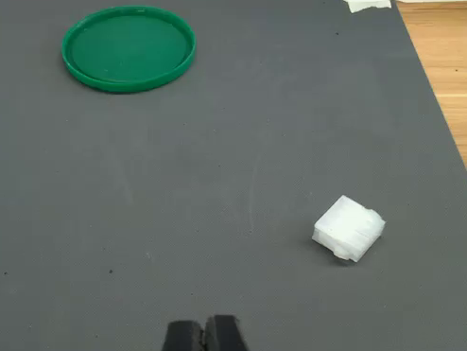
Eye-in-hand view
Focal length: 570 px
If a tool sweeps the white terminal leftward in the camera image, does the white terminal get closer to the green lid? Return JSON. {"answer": "yes"}
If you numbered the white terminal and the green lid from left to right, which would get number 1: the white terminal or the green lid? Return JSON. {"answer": "the green lid"}
